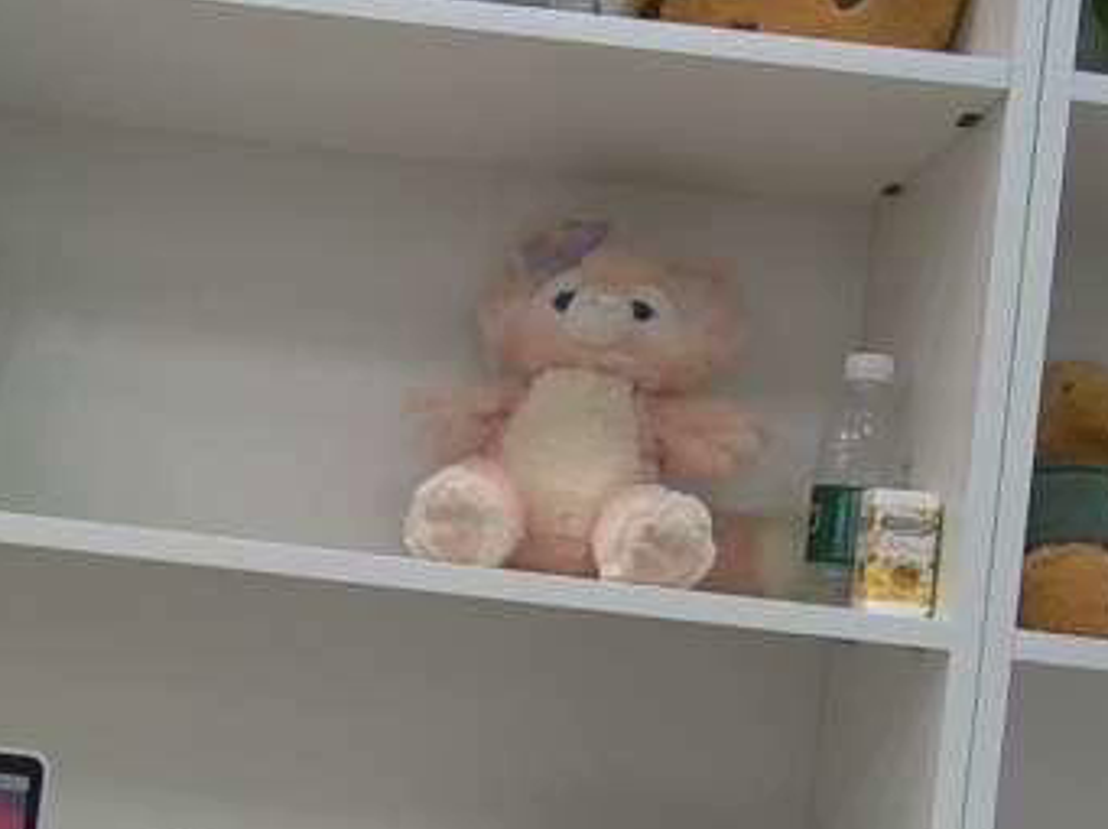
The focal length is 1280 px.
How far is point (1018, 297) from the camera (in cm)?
77.1
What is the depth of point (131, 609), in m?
1.006
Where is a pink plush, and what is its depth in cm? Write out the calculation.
Pixel: (563, 453)
Edges: (482, 386), (758, 429)
Size in the image = √((758 - 482)² + (429 - 386)²) = 279 px
True size ≈ 19.6 cm
Distance from the camera = focal length × true size / size in the image = 1280 × 19.6 / 279 = 89.9 cm
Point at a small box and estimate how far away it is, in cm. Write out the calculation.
Pixel: (901, 521)
Edges: (891, 613), (905, 491)
Size in the image = √((905 - 891)² + (613 - 491)²) = 123 px
True size ≈ 7.8 cm
Distance from the camera = focal length × true size / size in the image = 1280 × 7.8 / 123 = 81.2 cm
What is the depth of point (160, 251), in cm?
101.0
